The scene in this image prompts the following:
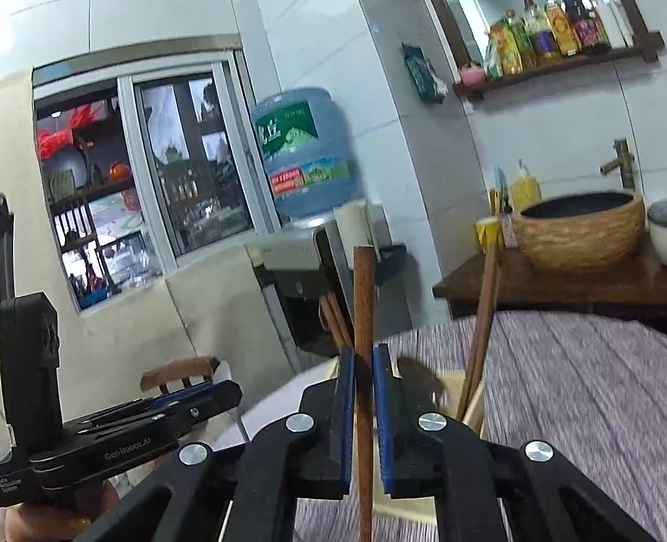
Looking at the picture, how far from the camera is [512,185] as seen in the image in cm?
102.9

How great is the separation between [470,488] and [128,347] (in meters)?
1.07

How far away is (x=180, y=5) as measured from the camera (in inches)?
36.40

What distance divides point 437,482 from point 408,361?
0.734 ft

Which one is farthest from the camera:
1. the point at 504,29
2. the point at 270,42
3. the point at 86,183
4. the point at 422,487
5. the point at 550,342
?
the point at 270,42

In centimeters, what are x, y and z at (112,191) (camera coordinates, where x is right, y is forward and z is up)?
(-77.1, 99.9, 26.9)

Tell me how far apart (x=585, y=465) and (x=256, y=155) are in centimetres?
125.2

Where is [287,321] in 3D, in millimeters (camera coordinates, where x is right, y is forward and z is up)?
(-160, 1195, -174)

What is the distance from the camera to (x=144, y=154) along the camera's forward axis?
941mm

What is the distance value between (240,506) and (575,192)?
1207mm

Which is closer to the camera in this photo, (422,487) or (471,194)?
(422,487)

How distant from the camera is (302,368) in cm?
122.4

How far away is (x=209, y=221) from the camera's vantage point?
3.723 ft

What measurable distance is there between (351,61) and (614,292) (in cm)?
94.4

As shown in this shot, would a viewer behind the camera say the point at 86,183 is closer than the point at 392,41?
No

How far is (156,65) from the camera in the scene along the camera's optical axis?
3.009 ft

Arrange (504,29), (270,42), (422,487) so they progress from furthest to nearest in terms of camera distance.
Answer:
1. (270,42)
2. (504,29)
3. (422,487)

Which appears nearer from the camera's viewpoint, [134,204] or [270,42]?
[134,204]

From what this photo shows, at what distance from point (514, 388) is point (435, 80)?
2.894 feet

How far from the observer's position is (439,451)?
0.07 meters

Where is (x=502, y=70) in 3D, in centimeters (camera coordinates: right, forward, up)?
(51.8, 86.1, 63.3)

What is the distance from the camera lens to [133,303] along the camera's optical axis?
2.976 ft

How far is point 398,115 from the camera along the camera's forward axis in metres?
0.89
